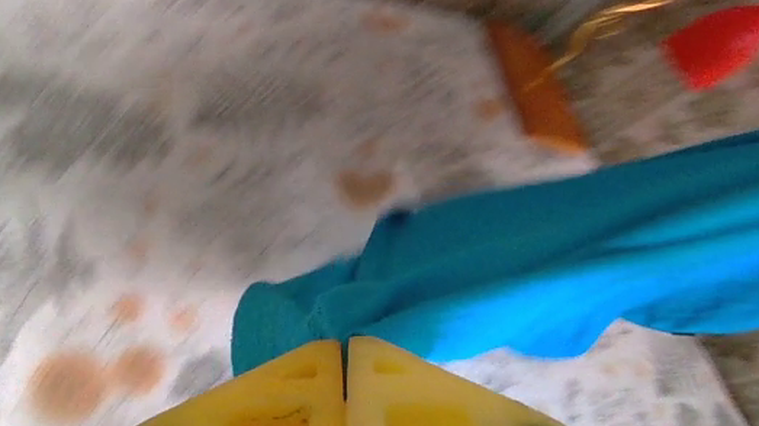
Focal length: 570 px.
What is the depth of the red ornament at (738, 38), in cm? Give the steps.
Real size ~ 6.7 cm
Endpoints: (722, 10), (750, 59)
Apparent size = sqrt((750 - 722)**2 + (59 - 10)**2) = 56 px
Distance from the camera = focal length * real size / apparent size = 570 * 6.7 / 56 = 68.2 cm
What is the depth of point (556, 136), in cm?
77.8
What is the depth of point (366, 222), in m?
0.52
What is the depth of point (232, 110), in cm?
50.2
